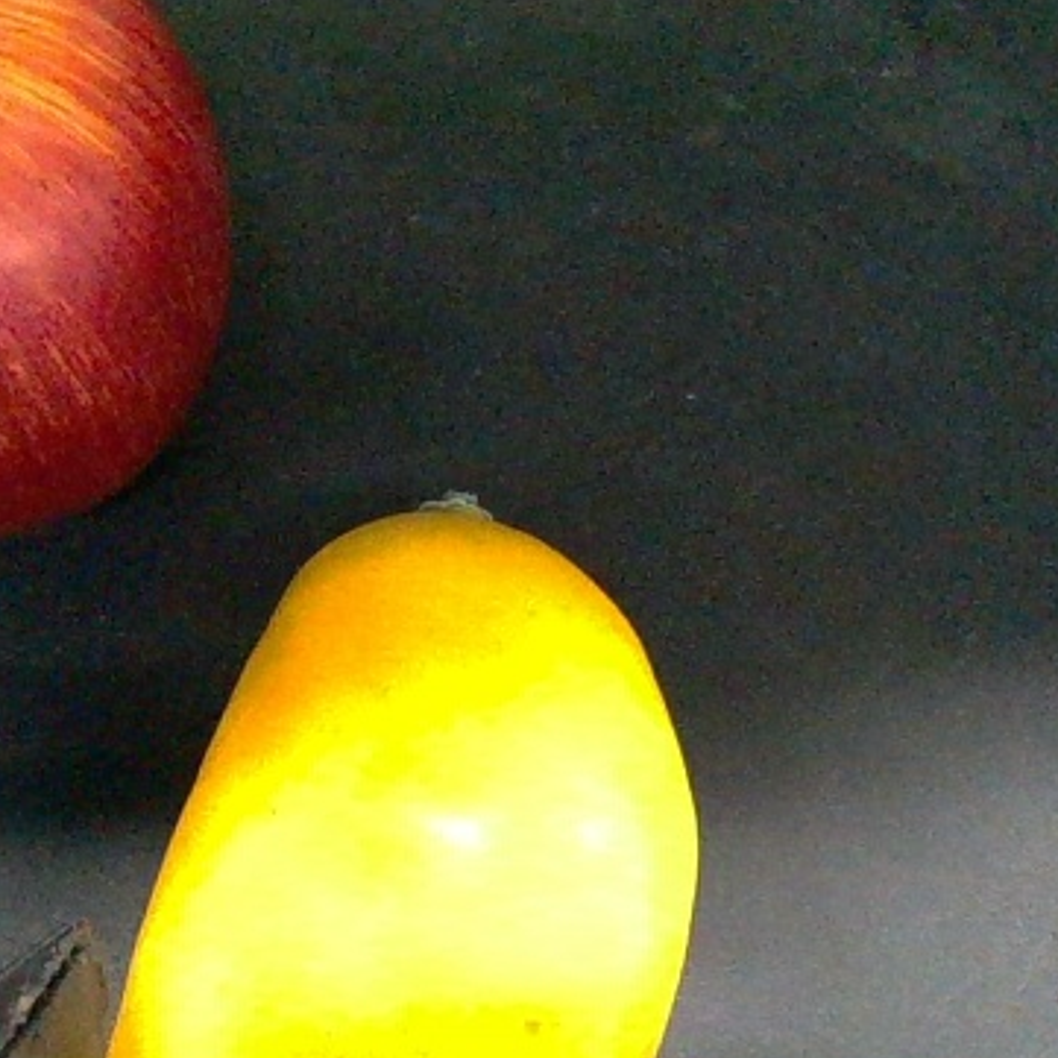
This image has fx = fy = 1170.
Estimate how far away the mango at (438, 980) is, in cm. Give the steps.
True size ≈ 5.3 cm
Edges: (154, 894), (658, 1047)
Apparent size = √((658 − 154)² + (1047 − 894)²) = 527 px
Depth = focal length × true size ÷ apparent size = 1170 × 5.3 ÷ 527 = 11.8 cm
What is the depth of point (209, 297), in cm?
14.3
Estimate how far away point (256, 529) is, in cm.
17.7
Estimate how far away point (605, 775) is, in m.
0.117
